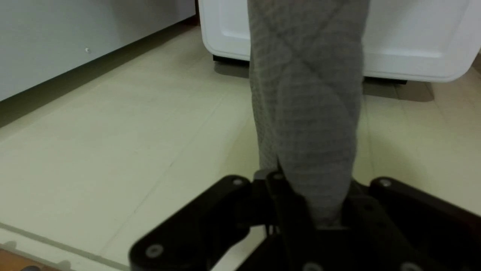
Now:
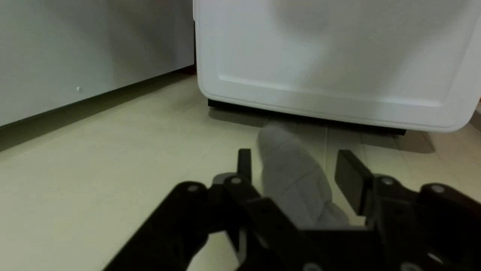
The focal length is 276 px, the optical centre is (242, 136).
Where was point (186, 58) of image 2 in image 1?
[187, 9]
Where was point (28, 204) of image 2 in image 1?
[63, 161]
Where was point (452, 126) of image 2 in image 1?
[450, 76]
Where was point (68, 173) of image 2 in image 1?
[91, 132]
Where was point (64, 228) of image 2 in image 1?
[97, 180]
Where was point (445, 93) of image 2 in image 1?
[447, 44]
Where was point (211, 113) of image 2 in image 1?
[216, 68]
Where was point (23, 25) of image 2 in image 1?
out of view
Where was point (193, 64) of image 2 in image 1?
[195, 14]
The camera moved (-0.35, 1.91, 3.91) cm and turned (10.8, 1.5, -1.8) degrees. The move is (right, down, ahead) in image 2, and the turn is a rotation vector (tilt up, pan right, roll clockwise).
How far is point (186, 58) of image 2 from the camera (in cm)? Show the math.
Same point in image 1: (187, 9)
Lens distortion: small
Without the rotation = (187, 9) rotated by (-10.8, -1.5, 1.8) degrees = (186, 66)
Shift in y = 66 - 58 = 8 px, too small to triangulate
Depth ≈ 115.3 cm
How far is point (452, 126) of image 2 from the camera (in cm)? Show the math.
Same point in image 1: (450, 76)
Lens distortion: small
Without the rotation = (450, 76) rotated by (-10.8, -1.5, 1.8) degrees = (436, 136)
Shift in x = 436 - 452 = -16 px
Pixels from centre = 436 - 242 = 194 px
Depth = (focal length × move right - pixels from centre × move ahead) / shift = (276 × (-0.35) - 194 × 3.91) / (-16) = (-96.6 - 758.54) / (-16) = -855.14 / (-16) = 53.4 cm
